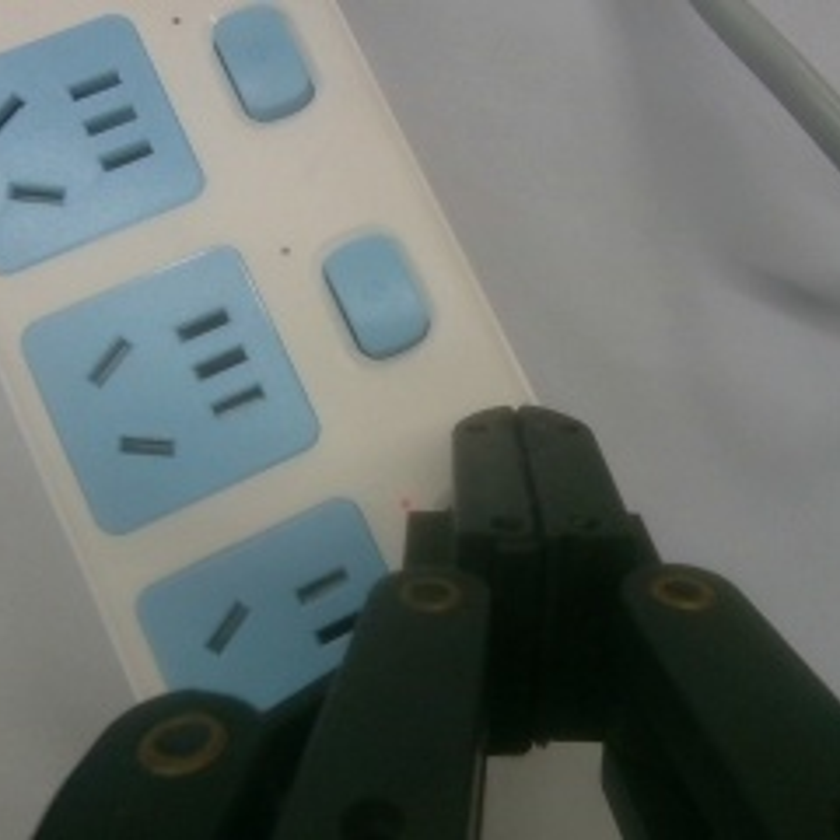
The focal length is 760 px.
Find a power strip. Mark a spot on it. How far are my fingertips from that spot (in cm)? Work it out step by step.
Where the fingertips would meet: pixel (506, 464), depth ≈ 11.2 cm
Power strip: pixel (243, 337), depth ≈ 11.3 cm
Ahead = object depth - fingertip depth = 11.3 - 11.2 = 0.1 cm
Right of the fingertips ≈ -3.9 cm
Down from the fingertips ≈ -1.9 cm
Distance = √(ahead² + right² + down²) = √(0.1² + (-3.9)² + (-1.9)²) = 4.3 cm
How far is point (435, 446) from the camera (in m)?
0.113
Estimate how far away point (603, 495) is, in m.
0.082
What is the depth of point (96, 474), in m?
0.108
